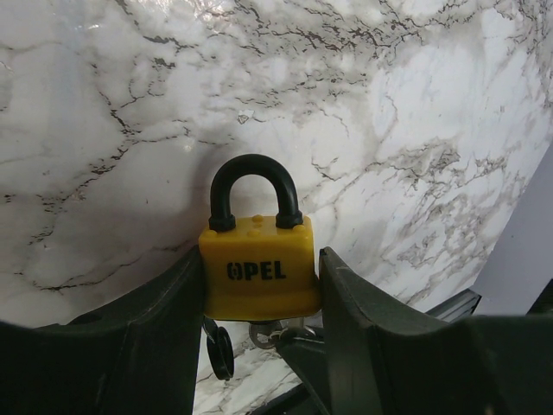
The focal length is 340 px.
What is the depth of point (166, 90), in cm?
11.1
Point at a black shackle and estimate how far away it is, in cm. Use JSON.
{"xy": [257, 164], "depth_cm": 12.3}
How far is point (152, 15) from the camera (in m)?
0.099
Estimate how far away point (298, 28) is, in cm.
13.3
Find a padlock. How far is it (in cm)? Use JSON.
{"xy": [257, 258], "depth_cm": 12.4}
